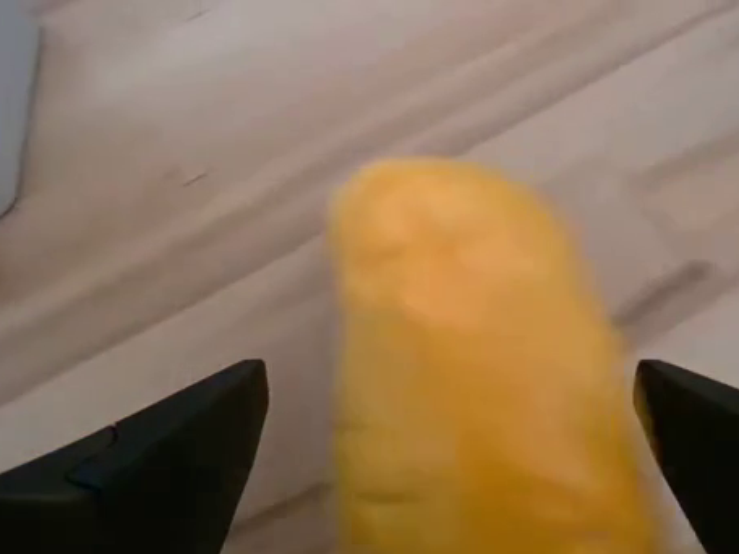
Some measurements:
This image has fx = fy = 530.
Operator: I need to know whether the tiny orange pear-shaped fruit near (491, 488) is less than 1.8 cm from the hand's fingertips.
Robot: no
